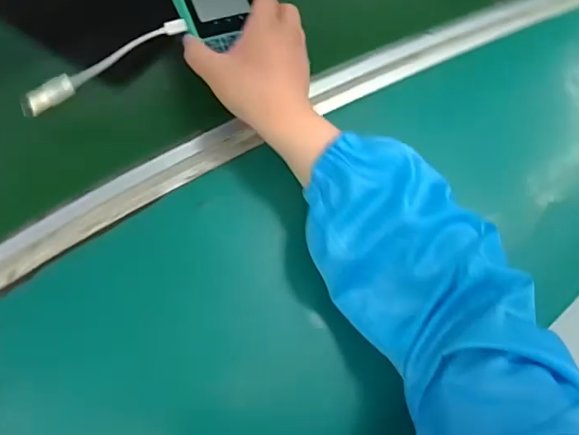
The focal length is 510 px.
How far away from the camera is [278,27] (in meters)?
0.430

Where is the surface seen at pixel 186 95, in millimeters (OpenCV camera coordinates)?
(-102, -129, 513)

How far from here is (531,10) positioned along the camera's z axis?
25.46 inches

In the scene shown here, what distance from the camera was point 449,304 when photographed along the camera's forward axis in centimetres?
36.0

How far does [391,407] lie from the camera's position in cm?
40.6

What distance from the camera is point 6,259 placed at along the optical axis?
386mm

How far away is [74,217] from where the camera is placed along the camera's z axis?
0.413m

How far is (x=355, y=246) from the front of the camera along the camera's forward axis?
38.4 cm

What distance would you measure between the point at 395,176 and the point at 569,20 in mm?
516

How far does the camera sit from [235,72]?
0.418m

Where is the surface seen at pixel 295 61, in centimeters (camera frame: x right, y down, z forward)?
(1.0, -13.7, 43.7)

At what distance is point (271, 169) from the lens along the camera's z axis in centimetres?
46.6

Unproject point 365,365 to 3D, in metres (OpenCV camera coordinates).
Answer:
(0.066, 0.120, 0.409)
